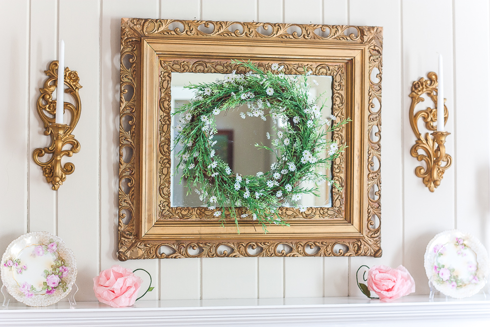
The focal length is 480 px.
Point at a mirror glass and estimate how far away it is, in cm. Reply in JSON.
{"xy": [242, 138], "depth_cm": 130.6}
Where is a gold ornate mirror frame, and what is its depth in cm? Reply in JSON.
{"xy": [217, 55], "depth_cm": 130.4}
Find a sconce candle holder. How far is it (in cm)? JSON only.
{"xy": [58, 129], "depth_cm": 124.0}
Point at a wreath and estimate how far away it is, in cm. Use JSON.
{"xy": [285, 144], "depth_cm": 129.6}
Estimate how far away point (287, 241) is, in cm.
131.7
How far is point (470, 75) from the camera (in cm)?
138.4
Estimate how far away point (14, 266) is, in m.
1.230
